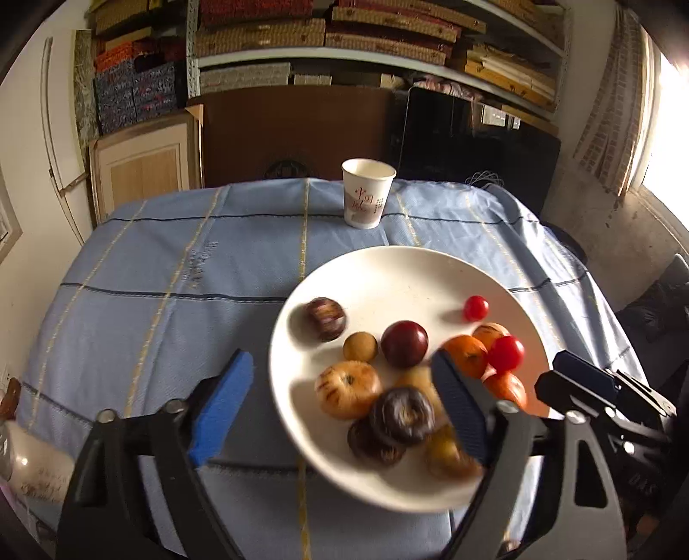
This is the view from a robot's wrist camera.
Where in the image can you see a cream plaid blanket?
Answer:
I don't see the cream plaid blanket anywhere in the frame.
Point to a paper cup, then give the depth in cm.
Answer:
(368, 199), 34 cm
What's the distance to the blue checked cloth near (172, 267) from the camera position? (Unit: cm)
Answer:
29 cm
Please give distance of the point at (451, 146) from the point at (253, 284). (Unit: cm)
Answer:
111 cm
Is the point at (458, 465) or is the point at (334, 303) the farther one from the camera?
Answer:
the point at (334, 303)
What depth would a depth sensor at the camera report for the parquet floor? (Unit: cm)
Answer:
I can't find the parquet floor in this picture.
